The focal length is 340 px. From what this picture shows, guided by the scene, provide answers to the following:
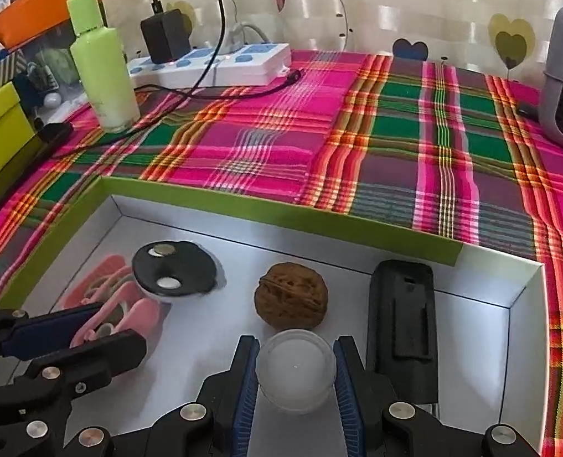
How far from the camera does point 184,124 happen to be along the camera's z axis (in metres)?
0.287

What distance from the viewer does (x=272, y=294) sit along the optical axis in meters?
0.132

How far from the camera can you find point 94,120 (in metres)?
0.359

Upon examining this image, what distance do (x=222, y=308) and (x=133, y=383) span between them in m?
0.056

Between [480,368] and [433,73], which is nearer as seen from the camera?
[480,368]

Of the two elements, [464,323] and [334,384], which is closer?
[334,384]

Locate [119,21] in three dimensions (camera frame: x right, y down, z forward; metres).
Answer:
(-0.268, -0.349, 0.443)

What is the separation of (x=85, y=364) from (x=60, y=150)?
0.310 meters

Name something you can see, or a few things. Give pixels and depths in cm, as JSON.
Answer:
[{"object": "small white jar", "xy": [295, 371], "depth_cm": 10.4}, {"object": "walnut", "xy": [292, 304], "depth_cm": 12.9}, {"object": "black case", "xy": [406, 327], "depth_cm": 11.3}]

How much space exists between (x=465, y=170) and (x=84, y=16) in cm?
34.4

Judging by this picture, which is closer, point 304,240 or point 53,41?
point 304,240

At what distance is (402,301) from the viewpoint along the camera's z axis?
122mm

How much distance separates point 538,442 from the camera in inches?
2.55

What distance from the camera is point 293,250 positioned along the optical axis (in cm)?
16.4

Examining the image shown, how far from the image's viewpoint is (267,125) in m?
0.269

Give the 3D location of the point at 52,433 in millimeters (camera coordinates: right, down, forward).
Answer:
(-66, 55, 67)

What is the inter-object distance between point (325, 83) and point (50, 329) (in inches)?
12.19

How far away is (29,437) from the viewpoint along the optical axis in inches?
2.36
